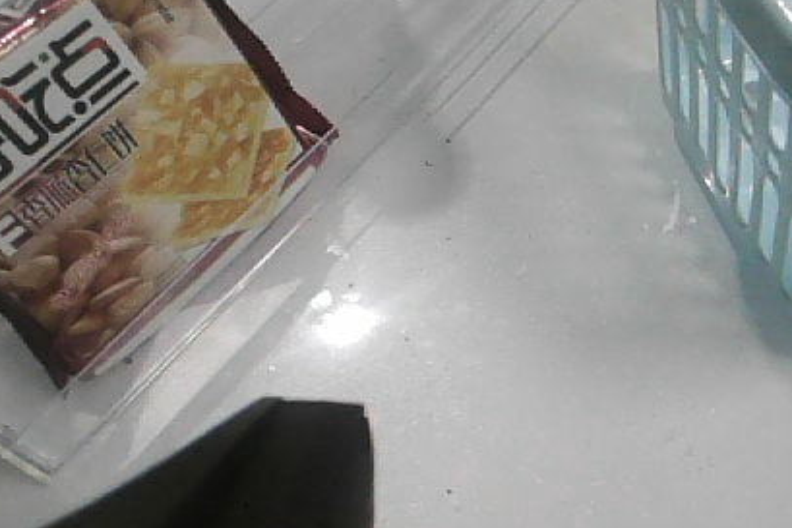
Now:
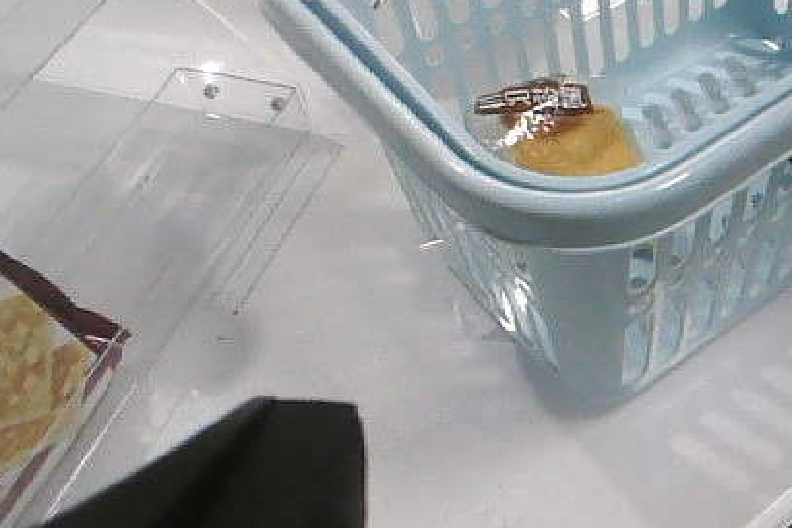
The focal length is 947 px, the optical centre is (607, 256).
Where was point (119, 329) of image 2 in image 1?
[330, 128]
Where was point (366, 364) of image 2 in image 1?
[572, 233]
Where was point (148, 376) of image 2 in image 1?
[346, 184]
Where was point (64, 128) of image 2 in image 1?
out of view
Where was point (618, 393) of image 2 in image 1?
out of view
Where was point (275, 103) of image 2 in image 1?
out of view
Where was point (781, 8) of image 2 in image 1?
out of view
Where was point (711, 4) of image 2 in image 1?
out of view
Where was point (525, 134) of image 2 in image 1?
out of view
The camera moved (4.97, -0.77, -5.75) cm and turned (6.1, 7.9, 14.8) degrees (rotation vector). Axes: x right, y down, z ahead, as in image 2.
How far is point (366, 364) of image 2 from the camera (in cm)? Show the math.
In image 1: (572, 233)
Lens distortion: small
Without the rotation = (572, 233) rotated by (-6.1, -7.9, -14.8) degrees = (449, 360)
Disparity in x = 449 − 366 = 83 px
Pixels from centre = 449 − 607 = -158 px
Depth = (focal length × move right − pixels from centre × move ahead) ÷ disparity = (947 × 4.97 − (-158) × (-5.75)) ÷ 83 = (4706.59 − 908.5) ÷ 83 = 3798.09 ÷ 83 = 45.8 cm
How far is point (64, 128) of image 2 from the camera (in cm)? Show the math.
In image 1: out of view, so can't triangulate
Depth by eye ≈ 57.8 cm
